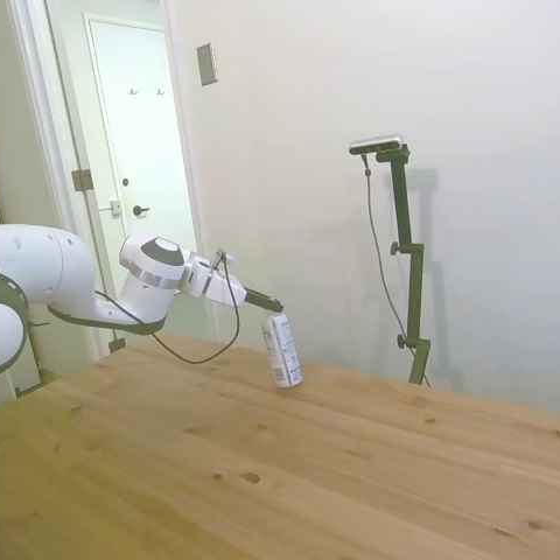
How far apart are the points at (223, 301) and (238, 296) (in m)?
0.031
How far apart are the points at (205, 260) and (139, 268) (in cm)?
15.5
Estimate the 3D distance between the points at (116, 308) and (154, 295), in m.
0.072
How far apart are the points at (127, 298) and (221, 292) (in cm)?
17.5
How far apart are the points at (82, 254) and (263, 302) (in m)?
0.418
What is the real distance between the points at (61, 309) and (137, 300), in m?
0.163
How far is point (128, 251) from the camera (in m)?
0.896
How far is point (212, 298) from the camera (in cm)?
88.6
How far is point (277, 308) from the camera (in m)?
0.981
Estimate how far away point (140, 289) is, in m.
0.837
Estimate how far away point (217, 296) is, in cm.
88.5
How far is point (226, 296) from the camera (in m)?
0.884
